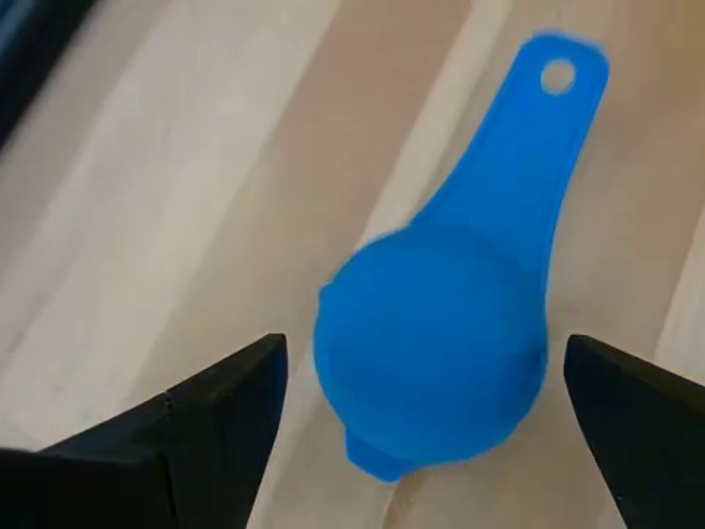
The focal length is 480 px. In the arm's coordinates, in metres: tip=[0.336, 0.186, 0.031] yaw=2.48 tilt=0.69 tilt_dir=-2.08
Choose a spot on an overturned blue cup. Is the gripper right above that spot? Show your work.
Overturned blue cup: at (442, 331)
Going straight down, the gripper lands at: (423, 352)
Error right in the image ~ 0.004 m
Error up in the image ~ 0.004 m
Image right, in the arm's axes = (cos(yaw), sin(yaw)) = (cos(2.48), sin(2.48)) = (-0.789, 0.614)
Image up, in the arm's axes = (-sin(yaw), cos(yaw)) = (-0.614, -0.789)
Move = error right * image right + error up * image up = 0.004 * (-0.789, 0.614) + 0.004 * (-0.614, -0.789) = (-0.006, -0.001) m
New position = tip + move = (0.336, 0.186) + (-0.006, -0.001) = (0.330, 0.185) m
Distance to move = sqrt((-0.006)**2 + (-0.001)**2) = 0.006 m
Lined up (within 0.02 m)? 0.006 < 0.02, so yes
